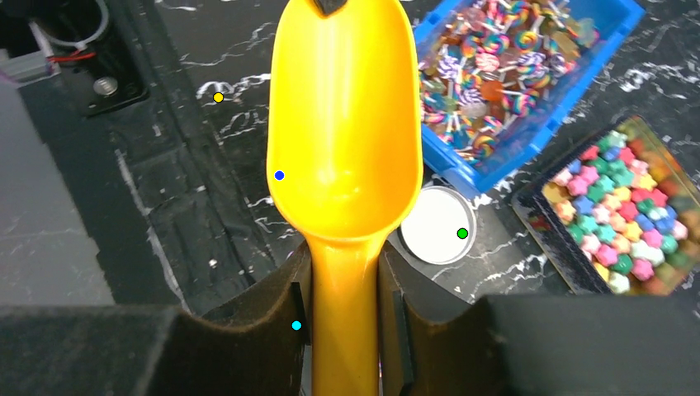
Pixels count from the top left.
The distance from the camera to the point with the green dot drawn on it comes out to 40.0 centimeters.
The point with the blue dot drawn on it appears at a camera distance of 13.1 centimeters.
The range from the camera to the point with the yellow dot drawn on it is 38.6 centimeters.
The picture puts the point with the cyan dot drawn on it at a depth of 9.3 centimeters.
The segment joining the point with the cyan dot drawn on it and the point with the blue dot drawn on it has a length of 5.8 centimeters.
